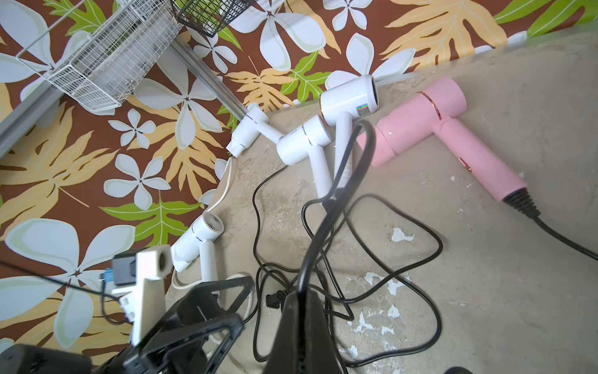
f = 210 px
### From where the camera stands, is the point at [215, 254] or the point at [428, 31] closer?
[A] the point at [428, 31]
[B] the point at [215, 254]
A

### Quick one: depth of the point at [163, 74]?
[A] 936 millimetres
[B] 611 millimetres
B

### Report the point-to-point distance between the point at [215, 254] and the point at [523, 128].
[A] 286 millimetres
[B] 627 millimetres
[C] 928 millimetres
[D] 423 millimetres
B

